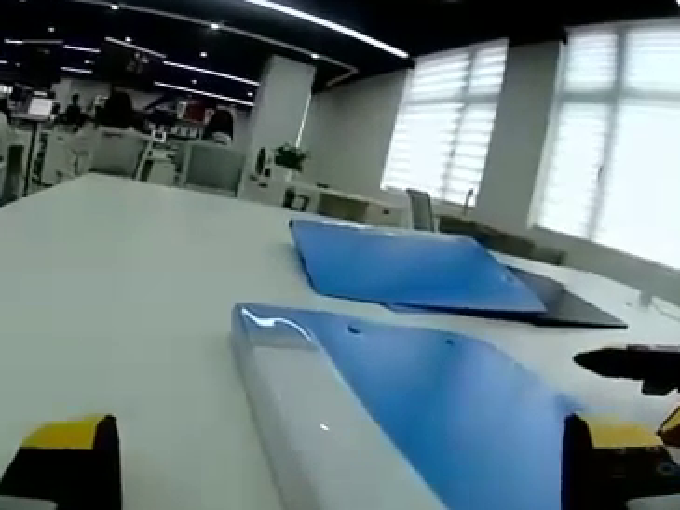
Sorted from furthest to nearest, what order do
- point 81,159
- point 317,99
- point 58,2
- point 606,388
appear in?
point 317,99 → point 58,2 → point 81,159 → point 606,388

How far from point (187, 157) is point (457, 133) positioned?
264.1 cm

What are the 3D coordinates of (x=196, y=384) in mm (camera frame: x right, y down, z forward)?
(-72, 65, 181)

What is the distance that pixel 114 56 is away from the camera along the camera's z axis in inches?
98.06

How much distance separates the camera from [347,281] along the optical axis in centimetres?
42.1

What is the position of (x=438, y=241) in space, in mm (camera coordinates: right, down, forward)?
(151, -21, 588)

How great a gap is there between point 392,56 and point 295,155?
2086 millimetres

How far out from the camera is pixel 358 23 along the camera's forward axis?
12.989ft

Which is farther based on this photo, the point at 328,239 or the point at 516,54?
the point at 516,54

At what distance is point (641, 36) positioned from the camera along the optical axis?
1.881 m

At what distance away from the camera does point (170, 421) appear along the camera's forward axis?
0.147m

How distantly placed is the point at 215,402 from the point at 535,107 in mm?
3415

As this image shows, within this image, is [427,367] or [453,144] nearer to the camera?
[427,367]

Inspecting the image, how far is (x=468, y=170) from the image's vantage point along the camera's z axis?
3.574m

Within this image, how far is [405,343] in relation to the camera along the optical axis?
0.254 metres

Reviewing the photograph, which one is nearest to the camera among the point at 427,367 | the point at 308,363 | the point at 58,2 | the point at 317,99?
the point at 308,363

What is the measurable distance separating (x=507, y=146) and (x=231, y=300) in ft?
11.008

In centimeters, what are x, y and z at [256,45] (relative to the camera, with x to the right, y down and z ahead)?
(-129.7, -318.3, 530.6)

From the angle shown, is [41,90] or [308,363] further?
[41,90]

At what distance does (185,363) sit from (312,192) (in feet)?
12.255

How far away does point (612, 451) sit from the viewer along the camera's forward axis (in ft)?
0.223

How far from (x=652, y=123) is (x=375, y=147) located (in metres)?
3.609

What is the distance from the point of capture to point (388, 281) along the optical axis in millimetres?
441
